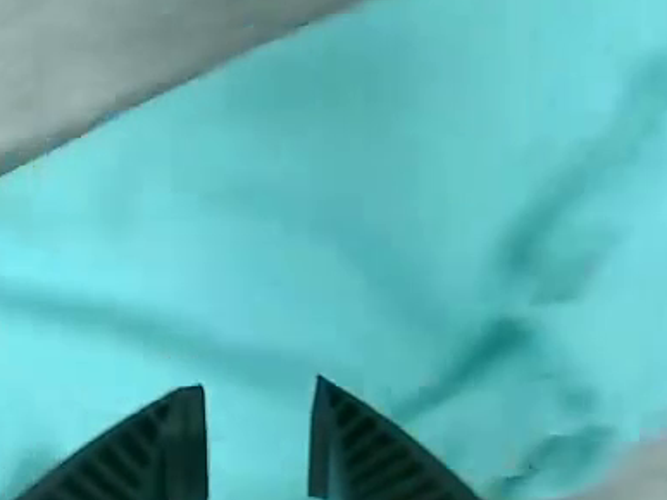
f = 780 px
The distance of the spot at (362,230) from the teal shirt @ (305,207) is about 17 mm.
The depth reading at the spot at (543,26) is 209 mm.
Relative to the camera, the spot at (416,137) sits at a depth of 211 mm.
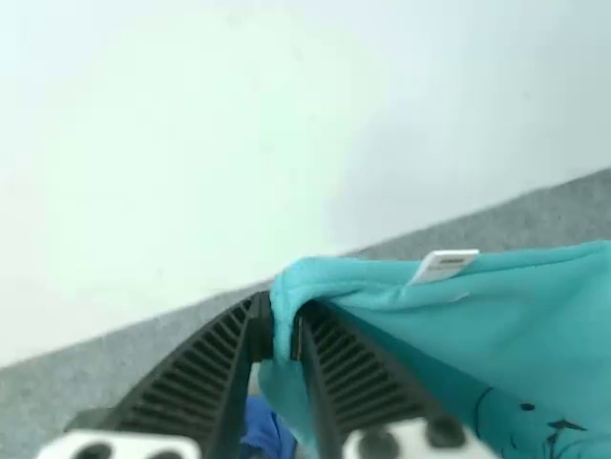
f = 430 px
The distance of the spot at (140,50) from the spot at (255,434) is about 358 mm.
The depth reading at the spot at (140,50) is 380 mm.
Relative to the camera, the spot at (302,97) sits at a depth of 432 mm.
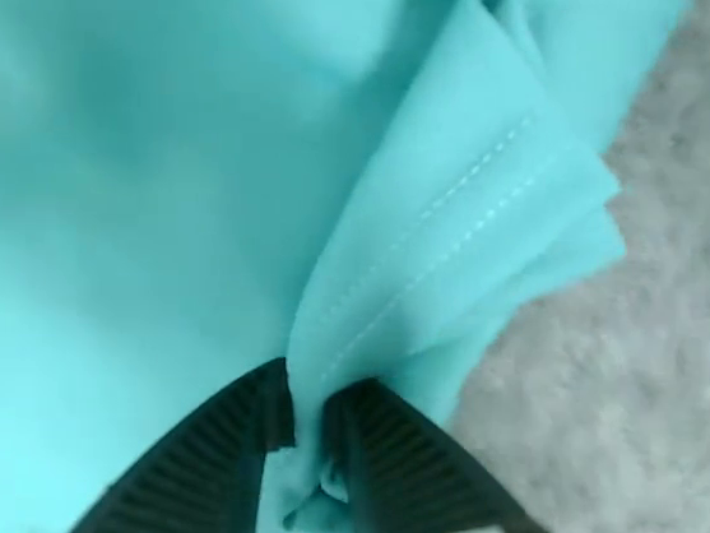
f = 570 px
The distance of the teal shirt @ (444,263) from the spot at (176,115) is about 62 mm.
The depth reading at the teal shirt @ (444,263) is 108 mm.
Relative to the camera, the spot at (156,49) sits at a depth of 113 mm.
